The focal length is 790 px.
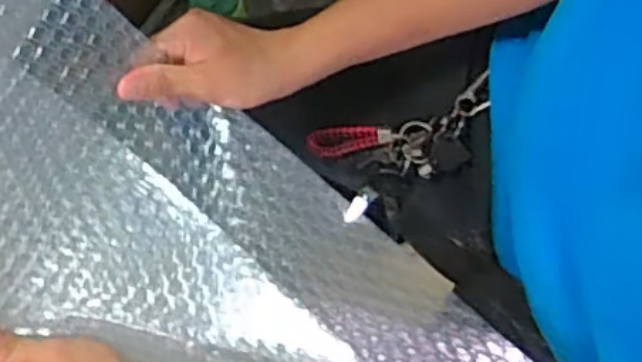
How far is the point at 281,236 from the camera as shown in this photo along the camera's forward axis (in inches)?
20.83

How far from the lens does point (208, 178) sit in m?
0.522

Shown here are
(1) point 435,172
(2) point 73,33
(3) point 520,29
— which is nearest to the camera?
(2) point 73,33

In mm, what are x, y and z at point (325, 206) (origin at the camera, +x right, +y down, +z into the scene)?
(3, 17, 520)

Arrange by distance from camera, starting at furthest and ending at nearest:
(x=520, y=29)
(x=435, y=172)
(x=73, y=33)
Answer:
1. (x=435, y=172)
2. (x=520, y=29)
3. (x=73, y=33)

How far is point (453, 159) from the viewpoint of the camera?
0.523 meters

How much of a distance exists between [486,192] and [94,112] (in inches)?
9.85

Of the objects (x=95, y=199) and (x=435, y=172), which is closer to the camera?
(x=95, y=199)

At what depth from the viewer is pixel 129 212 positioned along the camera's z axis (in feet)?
1.547

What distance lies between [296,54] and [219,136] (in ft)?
0.244

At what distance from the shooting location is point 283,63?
497 millimetres

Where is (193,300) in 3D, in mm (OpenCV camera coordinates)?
(-76, 71, 474)

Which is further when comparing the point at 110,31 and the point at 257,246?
the point at 257,246

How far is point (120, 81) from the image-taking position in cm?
47.7

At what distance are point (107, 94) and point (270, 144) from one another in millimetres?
109

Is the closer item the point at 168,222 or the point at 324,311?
the point at 168,222

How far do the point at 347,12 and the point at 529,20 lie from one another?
0.364ft

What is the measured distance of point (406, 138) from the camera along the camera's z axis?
54.1cm

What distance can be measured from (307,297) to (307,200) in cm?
6.5

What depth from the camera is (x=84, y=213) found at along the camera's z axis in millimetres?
470

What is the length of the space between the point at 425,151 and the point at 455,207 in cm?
4.4

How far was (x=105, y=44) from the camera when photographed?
1.507ft

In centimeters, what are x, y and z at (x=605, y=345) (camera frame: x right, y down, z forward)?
(11.9, 6.8, 33.7)
